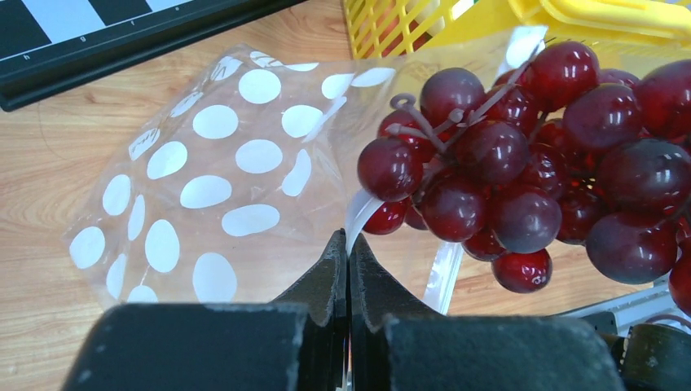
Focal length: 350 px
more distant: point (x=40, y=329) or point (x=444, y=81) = Point (x=40, y=329)
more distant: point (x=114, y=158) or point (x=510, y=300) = Point (x=510, y=300)
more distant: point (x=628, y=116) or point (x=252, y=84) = Point (x=252, y=84)
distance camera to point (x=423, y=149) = 4.9 inches
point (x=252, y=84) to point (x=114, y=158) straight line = 5.0 inches
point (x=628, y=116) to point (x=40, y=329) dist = 14.0 inches
